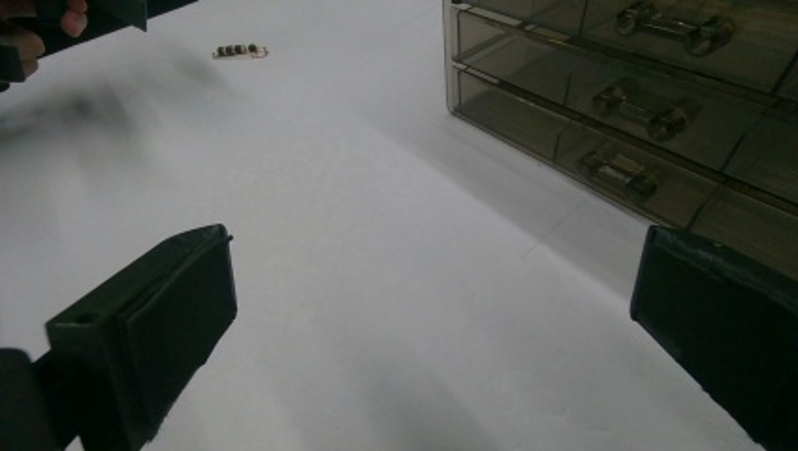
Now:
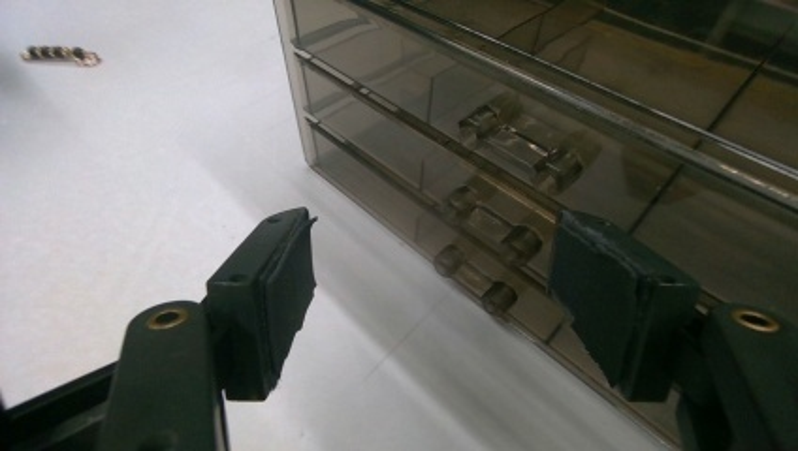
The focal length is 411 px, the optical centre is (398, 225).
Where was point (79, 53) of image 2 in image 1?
[253, 48]
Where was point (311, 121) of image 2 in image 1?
[459, 68]
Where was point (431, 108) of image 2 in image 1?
[584, 20]
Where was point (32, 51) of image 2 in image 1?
[220, 50]
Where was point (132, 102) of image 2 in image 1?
[297, 79]
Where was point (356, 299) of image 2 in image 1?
[505, 204]
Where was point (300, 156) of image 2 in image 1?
[442, 106]
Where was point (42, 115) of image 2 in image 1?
[234, 92]
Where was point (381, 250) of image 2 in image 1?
[521, 170]
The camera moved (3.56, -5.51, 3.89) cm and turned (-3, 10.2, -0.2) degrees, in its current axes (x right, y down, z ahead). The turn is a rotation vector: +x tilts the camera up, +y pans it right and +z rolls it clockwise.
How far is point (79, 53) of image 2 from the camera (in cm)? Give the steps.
Same point in image 1: (253, 48)
Lens distortion: small
Corrected for the turn = (253, 48) rotated by (3, -10.2, 0.2) degrees = (160, 4)
Shift in x = 160 − 79 = 81 px
Pixels from centre = 160 − 398 = -238 px
Depth = (focal length × move right − pixels from centre × move ahead) / shift = (411 × 3.56 − (-238) × 3.89) / 81 = (1463.16 − (-925.82)) / 81 = 2388.98 / 81 = 29.5 cm
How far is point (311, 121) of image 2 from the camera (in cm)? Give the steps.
Same point in image 1: (459, 68)
Lens distortion: small
Corrected for the turn = (459, 68) rotated by (3, -10.2, 0.2) degrees = (386, 45)
Shift in y = 45 − 121 = -76 px
Pixels from centre = 45 − 225 = -180 px
Depth = (focal length × move down − pixels from centre × move ahead) / shift = (411 × (-5.51) − (-180) × 3.89) / (-76) = (-2264.61 − (-700.2)) / (-76) = -1564.41 / (-76) = 20.6 cm
